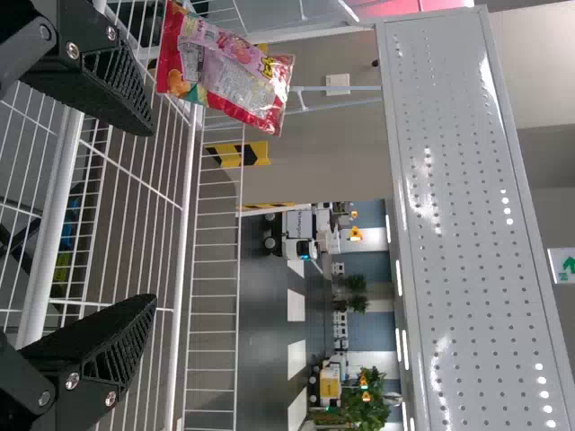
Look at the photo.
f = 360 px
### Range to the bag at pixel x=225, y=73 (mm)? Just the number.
555

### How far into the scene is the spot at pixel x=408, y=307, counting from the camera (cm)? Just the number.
48.9

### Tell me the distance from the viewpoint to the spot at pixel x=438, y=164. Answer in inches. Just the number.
21.4

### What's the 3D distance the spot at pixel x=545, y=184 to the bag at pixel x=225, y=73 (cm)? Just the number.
229.7

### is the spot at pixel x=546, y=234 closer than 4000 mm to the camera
Yep.

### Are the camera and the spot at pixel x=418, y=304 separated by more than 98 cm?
Nope.

